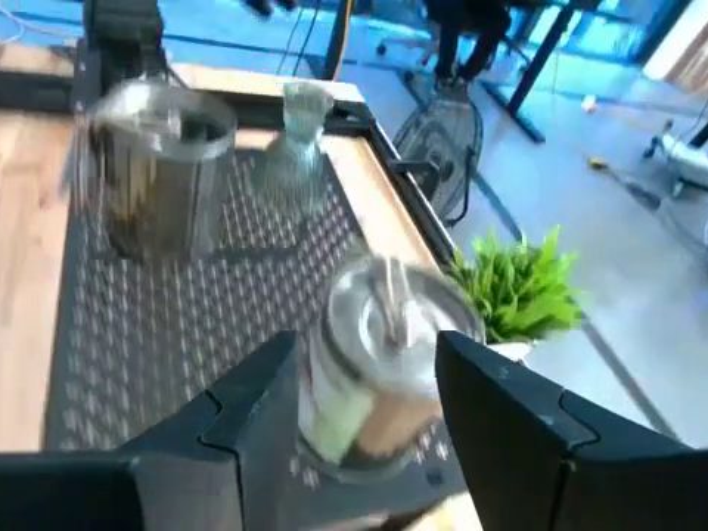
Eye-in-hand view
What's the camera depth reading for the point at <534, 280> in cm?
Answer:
approx. 42.3 cm
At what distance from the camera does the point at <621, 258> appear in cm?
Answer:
approx. 239.3 cm
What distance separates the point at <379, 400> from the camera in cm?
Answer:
approx. 19.7 cm
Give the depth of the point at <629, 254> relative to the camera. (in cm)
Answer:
approx. 243.4 cm
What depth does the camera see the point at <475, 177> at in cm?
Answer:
approx. 249.5 cm
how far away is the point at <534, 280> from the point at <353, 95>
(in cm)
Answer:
approx. 56.2 cm
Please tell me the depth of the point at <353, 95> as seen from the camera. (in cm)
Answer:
approx. 85.8 cm
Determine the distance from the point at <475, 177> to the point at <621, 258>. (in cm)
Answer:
approx. 80.8 cm
